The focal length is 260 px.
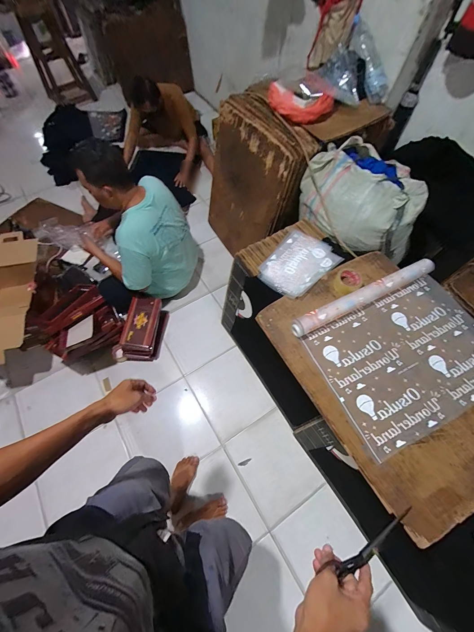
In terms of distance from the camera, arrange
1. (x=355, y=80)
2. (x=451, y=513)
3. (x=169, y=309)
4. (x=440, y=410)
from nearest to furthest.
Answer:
(x=451, y=513) → (x=440, y=410) → (x=355, y=80) → (x=169, y=309)

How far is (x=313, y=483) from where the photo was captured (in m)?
1.19

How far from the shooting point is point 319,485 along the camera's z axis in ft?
3.89

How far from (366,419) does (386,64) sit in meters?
1.51

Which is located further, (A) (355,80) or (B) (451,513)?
(A) (355,80)

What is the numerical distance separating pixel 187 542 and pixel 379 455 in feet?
1.78

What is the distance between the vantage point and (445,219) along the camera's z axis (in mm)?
1259

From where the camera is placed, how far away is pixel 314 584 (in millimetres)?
373

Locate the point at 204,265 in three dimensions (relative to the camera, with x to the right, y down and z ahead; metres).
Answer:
(-0.233, -0.353, 1.815)

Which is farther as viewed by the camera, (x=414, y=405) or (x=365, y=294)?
(x=365, y=294)

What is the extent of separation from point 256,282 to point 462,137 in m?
1.23

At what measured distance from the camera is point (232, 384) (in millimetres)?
1421

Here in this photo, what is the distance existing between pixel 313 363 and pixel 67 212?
7.719 feet

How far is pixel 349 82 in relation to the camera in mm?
1142

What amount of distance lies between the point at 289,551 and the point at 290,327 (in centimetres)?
107.9

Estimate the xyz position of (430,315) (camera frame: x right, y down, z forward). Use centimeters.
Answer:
(70.0, -0.2, 93.0)

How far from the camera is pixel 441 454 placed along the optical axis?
2.368 ft

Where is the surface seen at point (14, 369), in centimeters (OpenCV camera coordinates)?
(-128.9, 31.1, 149.1)

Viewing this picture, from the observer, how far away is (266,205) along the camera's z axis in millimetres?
1357

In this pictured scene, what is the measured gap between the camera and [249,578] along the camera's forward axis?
1.16m

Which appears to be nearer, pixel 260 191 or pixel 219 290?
pixel 260 191

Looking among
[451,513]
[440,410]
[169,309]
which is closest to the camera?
[451,513]

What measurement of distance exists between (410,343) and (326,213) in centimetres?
60.5
